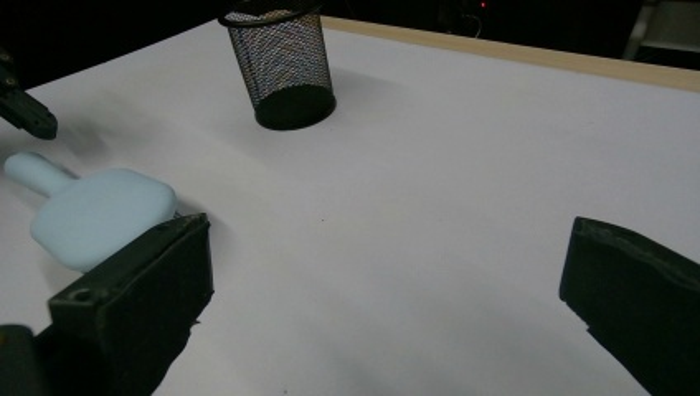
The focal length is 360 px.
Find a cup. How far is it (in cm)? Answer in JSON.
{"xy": [273, 27], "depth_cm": 27.7}
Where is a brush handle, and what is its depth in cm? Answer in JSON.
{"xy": [32, 170], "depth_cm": 27.9}
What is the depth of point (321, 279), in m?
0.211
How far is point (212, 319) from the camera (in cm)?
20.1
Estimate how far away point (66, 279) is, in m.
0.238
